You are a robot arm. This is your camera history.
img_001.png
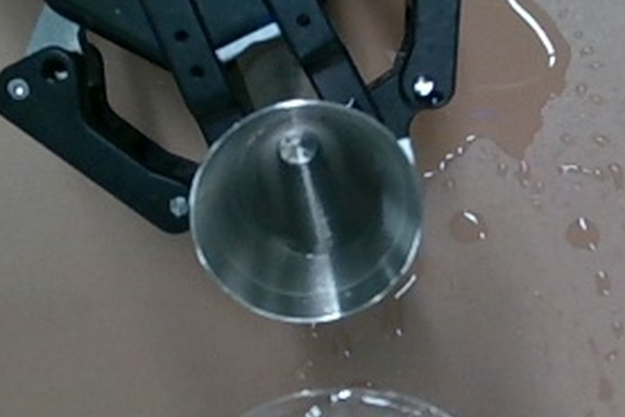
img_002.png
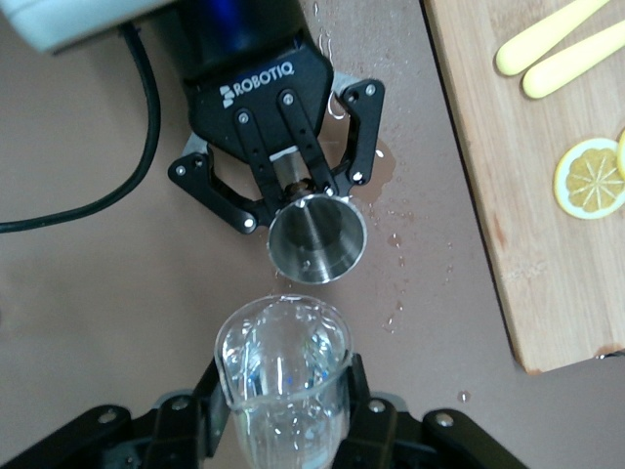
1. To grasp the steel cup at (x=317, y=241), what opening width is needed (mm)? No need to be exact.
~45 mm
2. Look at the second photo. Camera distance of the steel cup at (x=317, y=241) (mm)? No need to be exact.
~185 mm
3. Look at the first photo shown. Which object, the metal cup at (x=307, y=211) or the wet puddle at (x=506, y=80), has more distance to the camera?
the wet puddle
